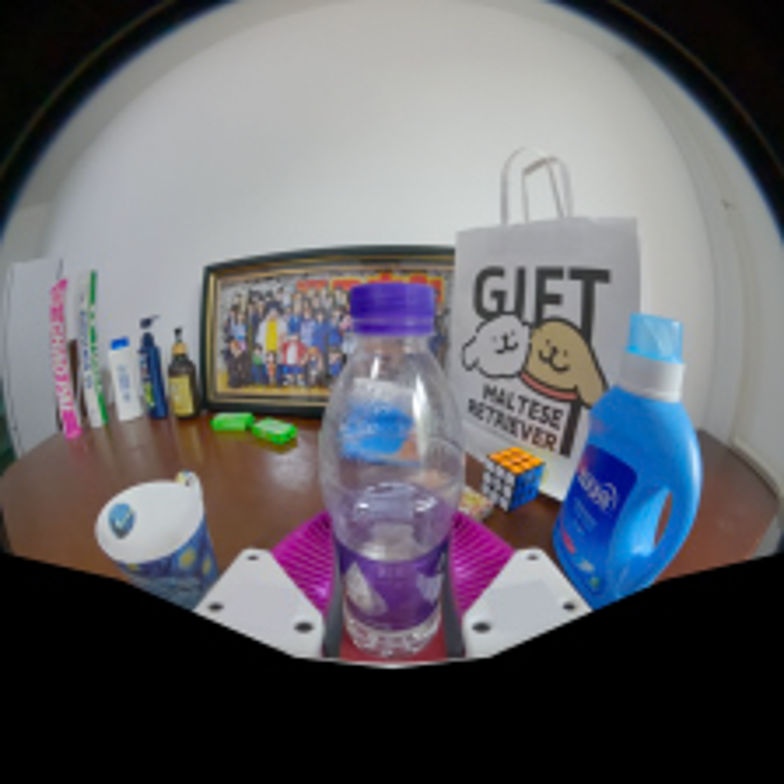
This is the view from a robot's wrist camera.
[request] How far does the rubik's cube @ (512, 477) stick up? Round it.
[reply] Its top is 6 centimetres up.
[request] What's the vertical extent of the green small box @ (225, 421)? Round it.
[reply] It stands 2 centimetres high.
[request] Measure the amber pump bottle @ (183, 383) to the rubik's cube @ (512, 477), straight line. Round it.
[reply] My estimate is 64 centimetres.
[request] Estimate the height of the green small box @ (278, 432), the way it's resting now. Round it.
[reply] I'd say 2 centimetres.
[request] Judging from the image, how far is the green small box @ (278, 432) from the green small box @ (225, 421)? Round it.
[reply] I get 14 centimetres.
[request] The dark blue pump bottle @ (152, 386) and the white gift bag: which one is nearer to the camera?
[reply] The white gift bag, it seems.
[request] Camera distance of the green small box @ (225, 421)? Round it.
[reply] Depth: 53 centimetres.
